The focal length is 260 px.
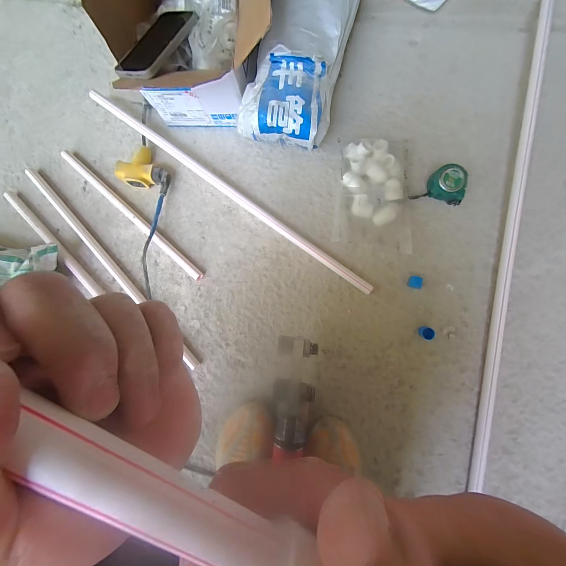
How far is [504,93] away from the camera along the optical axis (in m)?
0.519

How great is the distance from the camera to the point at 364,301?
0.514 metres

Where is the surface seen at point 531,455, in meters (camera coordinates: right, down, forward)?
(0.444, 0.308, 0.456)

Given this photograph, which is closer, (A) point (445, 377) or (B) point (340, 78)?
(A) point (445, 377)

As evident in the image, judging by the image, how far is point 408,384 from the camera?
493 mm

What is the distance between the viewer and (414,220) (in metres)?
0.511

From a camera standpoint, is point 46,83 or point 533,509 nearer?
point 533,509

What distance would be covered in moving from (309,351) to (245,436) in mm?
204

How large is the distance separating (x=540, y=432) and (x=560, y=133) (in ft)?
1.868

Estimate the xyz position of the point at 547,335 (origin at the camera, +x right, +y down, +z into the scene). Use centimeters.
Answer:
(49.4, 9.9, 47.7)

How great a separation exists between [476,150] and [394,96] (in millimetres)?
199

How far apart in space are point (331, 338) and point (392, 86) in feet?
1.767

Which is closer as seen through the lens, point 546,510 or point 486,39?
point 546,510

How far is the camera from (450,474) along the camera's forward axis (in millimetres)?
471

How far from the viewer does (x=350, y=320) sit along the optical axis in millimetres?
515

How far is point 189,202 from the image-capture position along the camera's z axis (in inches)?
22.73

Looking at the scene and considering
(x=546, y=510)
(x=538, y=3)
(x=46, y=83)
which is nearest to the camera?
(x=546, y=510)

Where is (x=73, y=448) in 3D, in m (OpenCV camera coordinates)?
(-0.067, 0.053, 0.081)

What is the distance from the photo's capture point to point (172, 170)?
58.8 centimetres

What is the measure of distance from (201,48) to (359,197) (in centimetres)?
36.1

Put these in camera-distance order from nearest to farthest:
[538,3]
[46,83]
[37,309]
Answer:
[37,309]
[538,3]
[46,83]

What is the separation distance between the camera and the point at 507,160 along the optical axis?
0.500m

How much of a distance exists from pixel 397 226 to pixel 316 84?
0.296 meters
